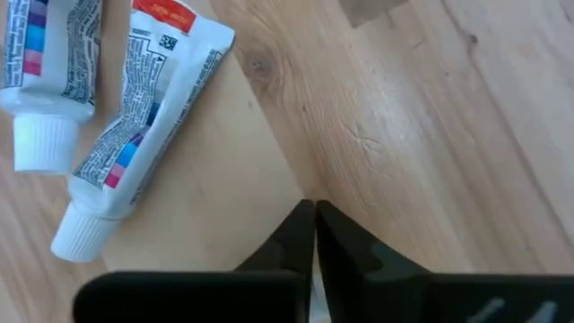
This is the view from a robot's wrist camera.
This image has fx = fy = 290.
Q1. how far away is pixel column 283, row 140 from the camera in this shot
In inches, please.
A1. 4.1 inches

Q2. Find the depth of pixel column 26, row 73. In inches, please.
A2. 3.4 inches

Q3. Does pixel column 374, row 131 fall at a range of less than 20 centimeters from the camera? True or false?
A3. True

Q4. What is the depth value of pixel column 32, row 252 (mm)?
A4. 119 millimeters

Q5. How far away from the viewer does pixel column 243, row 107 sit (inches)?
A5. 4.1 inches

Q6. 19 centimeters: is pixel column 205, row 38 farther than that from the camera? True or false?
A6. False

